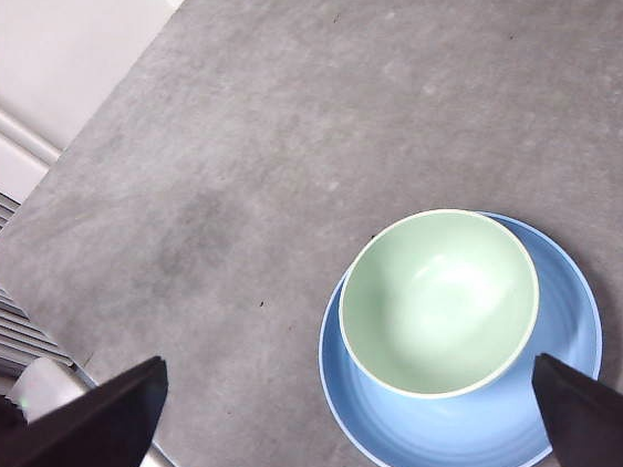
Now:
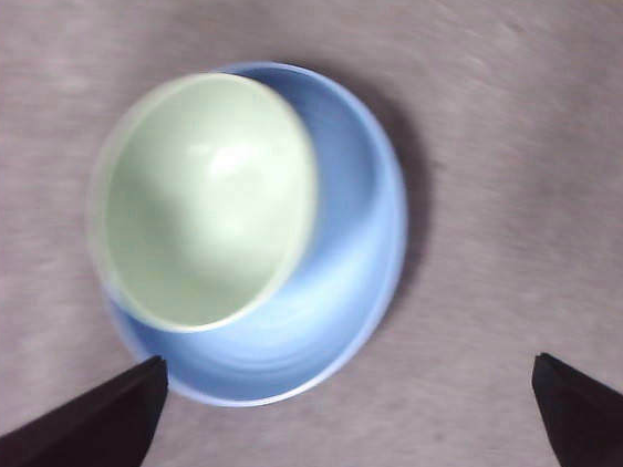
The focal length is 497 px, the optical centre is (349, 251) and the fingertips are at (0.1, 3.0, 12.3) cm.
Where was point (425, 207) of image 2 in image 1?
[613, 370]
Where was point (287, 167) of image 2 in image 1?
[503, 293]
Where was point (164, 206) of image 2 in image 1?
[385, 293]
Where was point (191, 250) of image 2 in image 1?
[395, 332]
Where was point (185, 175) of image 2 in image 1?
[407, 276]
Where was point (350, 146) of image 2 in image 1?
[555, 296]
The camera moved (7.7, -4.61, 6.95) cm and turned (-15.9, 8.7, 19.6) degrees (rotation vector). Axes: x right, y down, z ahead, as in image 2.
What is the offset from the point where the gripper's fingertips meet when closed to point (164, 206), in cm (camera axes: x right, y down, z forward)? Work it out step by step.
In image 1: (385, 293)
Lens distortion: small
With the camera's turn undone = (385, 293) rotated by (15.9, -8.7, -19.6) degrees = (299, 154)
Parallax in x = 299 - 164 = 135 px
Pixels from centre = 299 - 349 = -50 px
Depth = (focal length · move right - pixels from centre · move ahead) / parallax = (497 · 7.7 - (-50) · 6.95) / 135 = (3826.9 - (-347.5)) / 135 = 4174.4 / 135 = 30.9 cm
Right of the camera = (x - centre x) · depth / focal length = (164 - 349) · 30.9 / 497 = -11.5 cm
Down from the camera = (y - centre y) · depth / focal length = (206 - 251) · 30.9 / 497 = -2.8 cm
Offset = (right, down, depth) - fingertips = (-11.5, -2.8, 30.9) - (0.1, 3.0, 12.3) = (-11.6, -5.8, 18.6) cm
If I closed now, would that point be between the fingertips? no
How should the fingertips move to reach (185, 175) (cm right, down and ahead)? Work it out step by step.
In image 1: (407, 276)
Lens distortion: small
With the camera's turn undone = (407, 276) rotated by (15.9, -8.7, -19.6) degrees = (314, 130)
Parallax in x = 314 - 185 = 129 px
Pixels from centre = 314 - 349 = -35 px
Depth = (focal length · move right - pixels from centre · move ahead) / parallax = (497 · 7.7 - (-35) · 6.95) / 129 = (3826.9 - (-243.25)) / 129 = 4070.15 / 129 = 31.6 cm
Right of the camera = (x - centre x) · depth / focal length = (185 - 349) · 31.6 / 497 = -10.4 cm
Down from the camera = (y - centre y) · depth / focal length = (175 - 251) · 31.6 / 497 = -4.8 cm
Offset = (right, down, depth) - fingertips = (-10.4, -4.8, 31.6) - (0.1, 3.0, 12.3) = (-10.5, -7.8, 19.3) cm
If I closed now, would that point be between the fingertips? no
